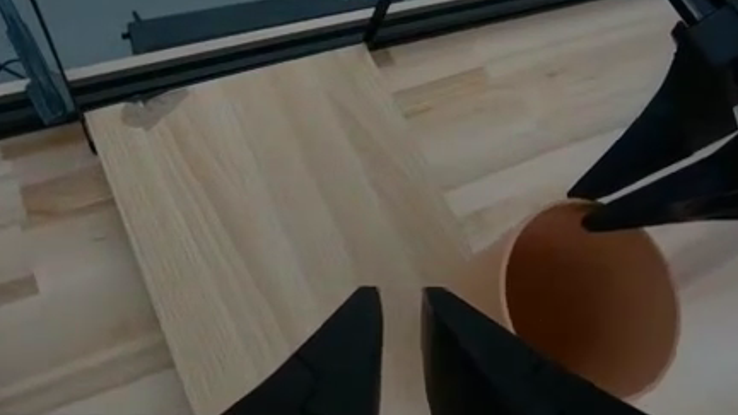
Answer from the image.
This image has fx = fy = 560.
| point (185, 381) vs point (463, 245) farther | point (463, 245) |
| point (79, 140) distance from lens (cm) | 37 |
| Euclidean point (240, 226)–point (185, 142) (cm) | 6 |
| depth to point (479, 364) (cm) | 7 |
| point (185, 142) depth (from camera) (cm) | 34 |
| point (240, 226) depth from viewpoint (cm) | 33 |
